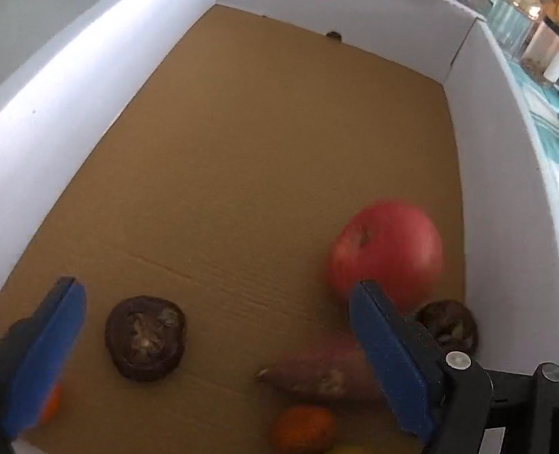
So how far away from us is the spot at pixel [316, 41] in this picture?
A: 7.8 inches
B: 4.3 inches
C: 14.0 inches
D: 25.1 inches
C
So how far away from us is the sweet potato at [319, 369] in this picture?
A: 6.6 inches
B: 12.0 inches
A
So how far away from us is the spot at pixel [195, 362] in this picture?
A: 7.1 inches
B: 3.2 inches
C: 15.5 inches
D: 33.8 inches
A
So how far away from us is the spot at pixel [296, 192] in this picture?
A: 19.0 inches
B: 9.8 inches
B
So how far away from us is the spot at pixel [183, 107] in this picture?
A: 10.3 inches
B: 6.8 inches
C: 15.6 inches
A
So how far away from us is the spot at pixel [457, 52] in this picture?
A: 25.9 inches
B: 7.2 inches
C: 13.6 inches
C
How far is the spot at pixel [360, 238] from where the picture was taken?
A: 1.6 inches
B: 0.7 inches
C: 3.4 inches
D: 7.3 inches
D
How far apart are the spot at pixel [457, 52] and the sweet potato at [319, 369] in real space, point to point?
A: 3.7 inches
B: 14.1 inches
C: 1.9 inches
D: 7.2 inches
B
